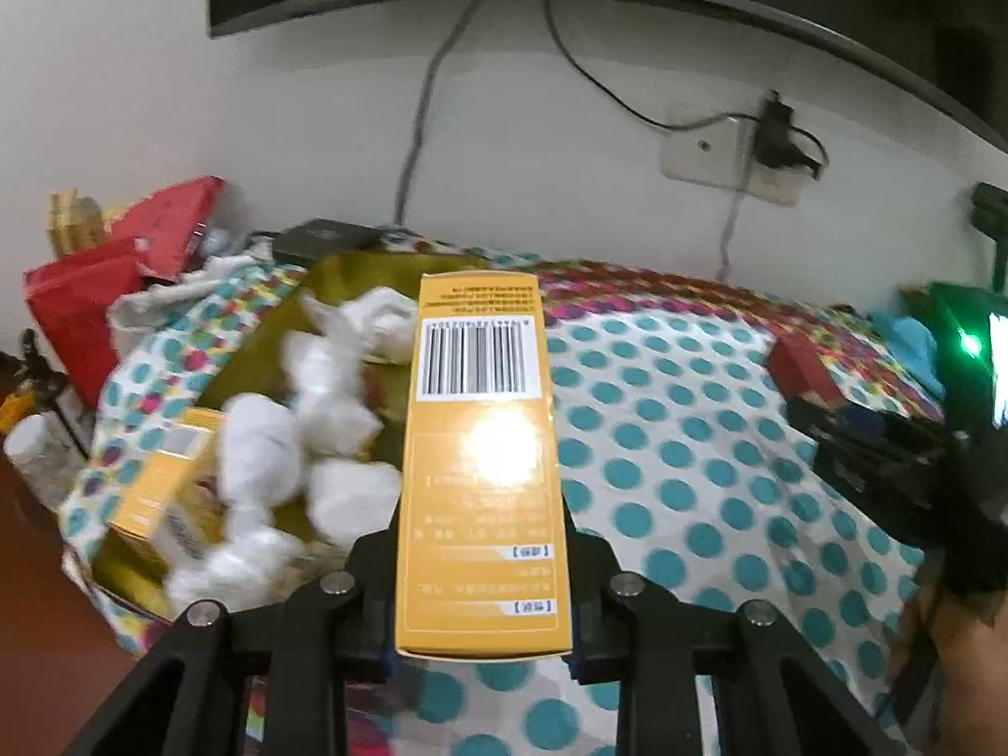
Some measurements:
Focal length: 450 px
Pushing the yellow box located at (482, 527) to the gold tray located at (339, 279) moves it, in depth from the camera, farther
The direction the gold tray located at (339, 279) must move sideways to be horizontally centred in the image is right.
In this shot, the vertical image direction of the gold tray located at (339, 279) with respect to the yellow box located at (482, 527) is up.
